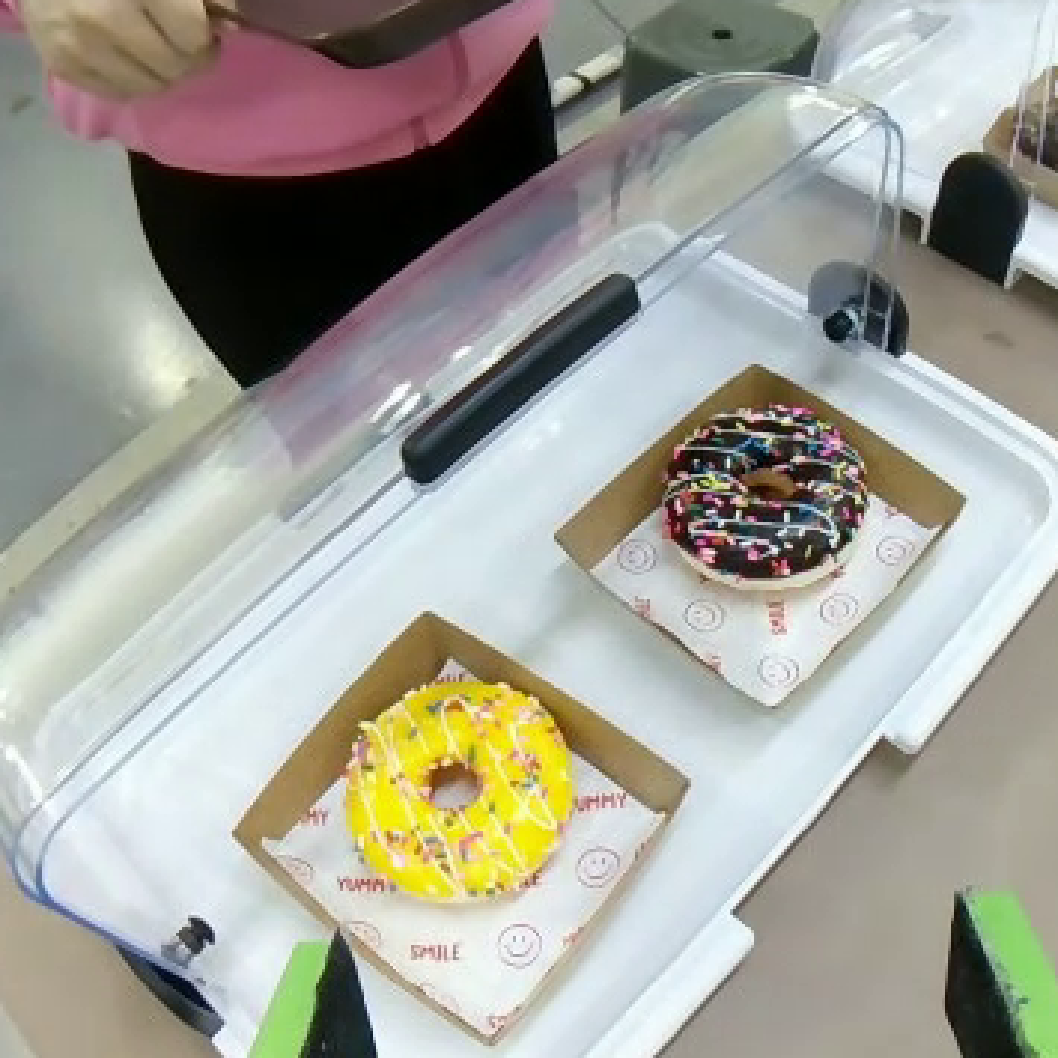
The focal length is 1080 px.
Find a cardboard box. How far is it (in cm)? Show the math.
Position in the image: (430, 645)
Edge pixels: (325, 716), (594, 918)
Size in the image = sqrt((594 - 325)^2 + (918 - 716)^2) = 336 px
Real size: about 14.1 cm
Distance from the camera = focal length * real size / size in the image = 1080 * 14.1 / 336 = 45.3 cm
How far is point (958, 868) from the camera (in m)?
0.43
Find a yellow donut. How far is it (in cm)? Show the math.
Position in the image: (484, 740)
Edge pixels: (347, 792), (573, 792)
Size in the image = 573 - 347 = 226 px
Real size: about 9.2 cm
Distance from the camera = focal length * real size / size in the image = 1080 * 9.2 / 226 = 44.0 cm
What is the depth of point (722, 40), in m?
1.57
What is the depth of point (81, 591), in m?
0.32
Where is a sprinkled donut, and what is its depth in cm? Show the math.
Position in the image: (767, 496)
Edge pixels: (663, 496), (868, 496)
Size in the image = 868 - 663 = 205 px
Real size: about 9.2 cm
Distance from the camera = focal length * real size / size in the image = 1080 * 9.2 / 205 = 48.5 cm
